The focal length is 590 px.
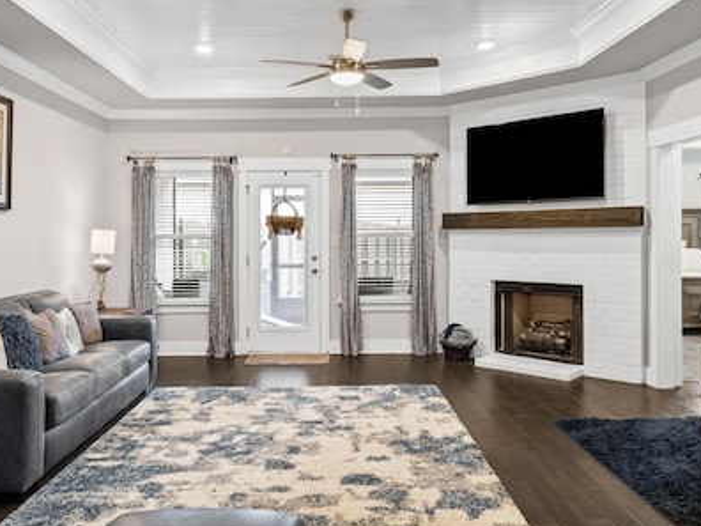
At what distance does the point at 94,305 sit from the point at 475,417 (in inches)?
131

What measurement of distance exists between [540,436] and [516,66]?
3277 millimetres

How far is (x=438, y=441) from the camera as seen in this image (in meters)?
3.78

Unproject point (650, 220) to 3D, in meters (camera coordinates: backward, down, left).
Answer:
(-5.19, -0.38, -2.61)

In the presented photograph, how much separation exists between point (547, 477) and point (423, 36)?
11.5ft

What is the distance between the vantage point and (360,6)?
13.8ft

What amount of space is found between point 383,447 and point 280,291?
3257 mm

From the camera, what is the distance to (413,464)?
3.39 meters

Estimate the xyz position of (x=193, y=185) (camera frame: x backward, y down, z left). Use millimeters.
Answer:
(-6617, -882, 1766)

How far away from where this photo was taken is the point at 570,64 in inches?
196

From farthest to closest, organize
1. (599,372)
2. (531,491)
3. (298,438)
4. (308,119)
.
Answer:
(308,119)
(599,372)
(298,438)
(531,491)

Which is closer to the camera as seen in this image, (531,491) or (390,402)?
(531,491)

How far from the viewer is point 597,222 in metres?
5.42

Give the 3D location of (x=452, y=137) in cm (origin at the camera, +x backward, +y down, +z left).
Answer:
(-645, -138, -111)

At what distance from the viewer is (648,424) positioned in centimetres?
418

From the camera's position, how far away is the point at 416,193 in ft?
21.4

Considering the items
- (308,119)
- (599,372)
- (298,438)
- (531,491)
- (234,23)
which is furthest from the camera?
(308,119)

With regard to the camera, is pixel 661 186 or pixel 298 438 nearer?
pixel 298 438

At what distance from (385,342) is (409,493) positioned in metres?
3.68

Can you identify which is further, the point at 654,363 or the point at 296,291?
the point at 296,291

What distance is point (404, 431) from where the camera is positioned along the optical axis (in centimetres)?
398

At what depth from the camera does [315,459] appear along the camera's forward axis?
3489mm

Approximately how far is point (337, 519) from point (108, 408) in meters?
2.02
